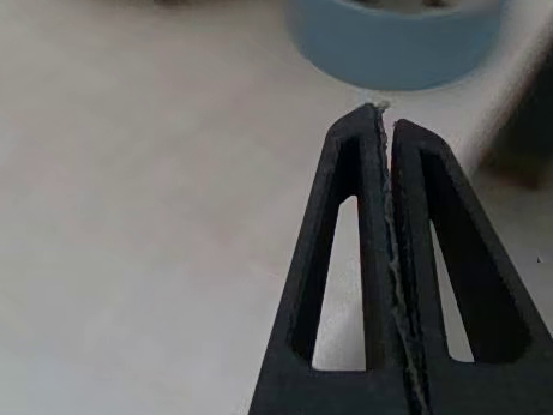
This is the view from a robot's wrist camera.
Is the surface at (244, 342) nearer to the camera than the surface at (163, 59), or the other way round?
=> surface at (244, 342)
